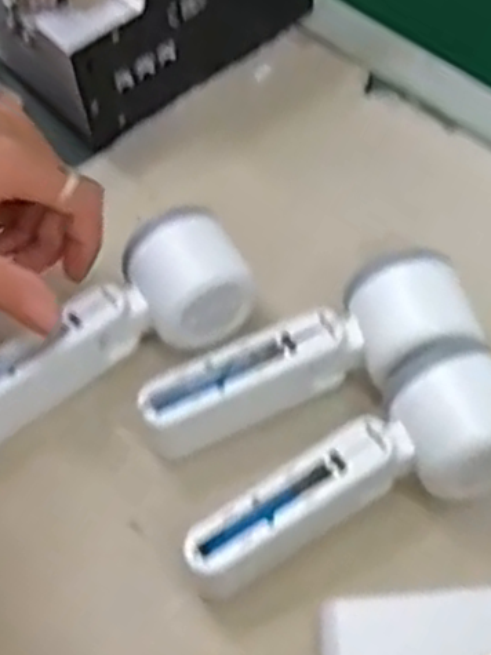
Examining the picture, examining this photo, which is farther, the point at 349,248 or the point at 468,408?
the point at 349,248

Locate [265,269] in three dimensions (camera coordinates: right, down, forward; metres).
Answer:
(0.011, -0.033, 0.556)

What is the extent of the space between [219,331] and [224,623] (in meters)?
0.146

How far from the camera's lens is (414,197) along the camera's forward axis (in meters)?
0.564

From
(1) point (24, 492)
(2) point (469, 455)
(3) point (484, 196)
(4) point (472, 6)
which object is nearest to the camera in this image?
(2) point (469, 455)

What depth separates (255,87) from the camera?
0.612m

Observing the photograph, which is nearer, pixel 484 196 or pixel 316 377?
pixel 316 377

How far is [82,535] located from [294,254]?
203mm

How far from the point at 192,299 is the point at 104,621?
15.3 centimetres

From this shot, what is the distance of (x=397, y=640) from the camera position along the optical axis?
0.400 m

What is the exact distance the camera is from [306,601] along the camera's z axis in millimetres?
435

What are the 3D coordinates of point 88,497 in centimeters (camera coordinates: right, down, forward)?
(-7.4, 8.0, 46.4)

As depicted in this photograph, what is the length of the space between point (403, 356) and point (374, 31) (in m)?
0.277

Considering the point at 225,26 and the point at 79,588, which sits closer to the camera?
the point at 79,588

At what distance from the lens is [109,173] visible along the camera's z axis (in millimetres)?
578

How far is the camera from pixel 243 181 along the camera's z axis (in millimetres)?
576

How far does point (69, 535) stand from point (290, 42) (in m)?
0.351

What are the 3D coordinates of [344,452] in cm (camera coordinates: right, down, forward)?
(4.3, 5.4, 42.6)

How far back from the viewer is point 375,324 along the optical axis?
46.4cm

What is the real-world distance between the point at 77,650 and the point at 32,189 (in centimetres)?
20.5

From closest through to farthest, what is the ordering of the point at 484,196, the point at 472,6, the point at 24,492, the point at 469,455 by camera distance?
1. the point at 469,455
2. the point at 24,492
3. the point at 484,196
4. the point at 472,6

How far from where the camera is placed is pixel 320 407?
488 mm

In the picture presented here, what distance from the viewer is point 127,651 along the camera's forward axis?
0.425 metres
